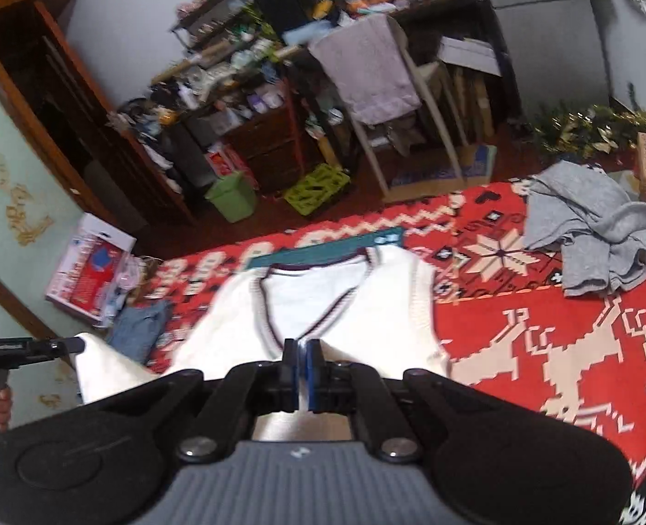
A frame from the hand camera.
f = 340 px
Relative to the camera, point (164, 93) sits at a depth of 1.9 metres.
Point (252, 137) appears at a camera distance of 1.8 metres.
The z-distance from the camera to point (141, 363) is 0.5 metres.
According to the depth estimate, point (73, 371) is 1.3 metres from the camera.
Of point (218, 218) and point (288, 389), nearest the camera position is point (288, 389).
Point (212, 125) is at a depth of 1.9 metres.
